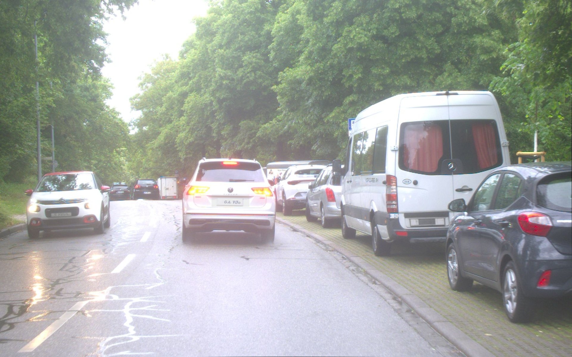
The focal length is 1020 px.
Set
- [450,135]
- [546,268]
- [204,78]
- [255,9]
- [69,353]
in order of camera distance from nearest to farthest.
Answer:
[69,353] → [546,268] → [450,135] → [255,9] → [204,78]

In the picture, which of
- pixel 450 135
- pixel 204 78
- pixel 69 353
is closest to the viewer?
pixel 69 353

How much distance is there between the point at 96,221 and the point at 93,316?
1371cm

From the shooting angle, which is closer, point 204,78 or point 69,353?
point 69,353

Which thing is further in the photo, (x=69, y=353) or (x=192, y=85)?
(x=192, y=85)

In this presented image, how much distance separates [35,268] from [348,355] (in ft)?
28.3

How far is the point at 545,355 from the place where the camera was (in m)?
8.16

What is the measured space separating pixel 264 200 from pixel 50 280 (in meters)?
5.80

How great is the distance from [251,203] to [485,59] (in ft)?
68.8

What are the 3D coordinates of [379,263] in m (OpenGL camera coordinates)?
(1.49, -1.38, -15.96)

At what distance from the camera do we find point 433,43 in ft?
125

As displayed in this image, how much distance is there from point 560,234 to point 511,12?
5225 mm

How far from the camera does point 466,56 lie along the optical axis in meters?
38.3

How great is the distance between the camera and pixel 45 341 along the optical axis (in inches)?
345

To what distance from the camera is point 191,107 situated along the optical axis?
7190 cm

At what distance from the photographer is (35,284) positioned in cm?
1332

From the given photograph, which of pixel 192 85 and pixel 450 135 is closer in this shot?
pixel 450 135

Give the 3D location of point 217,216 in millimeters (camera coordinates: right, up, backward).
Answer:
(-1225, -768, -18778)

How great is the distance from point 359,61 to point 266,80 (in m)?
23.9

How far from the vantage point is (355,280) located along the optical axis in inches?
541

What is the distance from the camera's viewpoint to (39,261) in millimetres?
16763

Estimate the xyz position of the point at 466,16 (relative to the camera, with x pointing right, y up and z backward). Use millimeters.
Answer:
(6836, 5885, -38226)

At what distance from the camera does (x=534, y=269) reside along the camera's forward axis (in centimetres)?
917
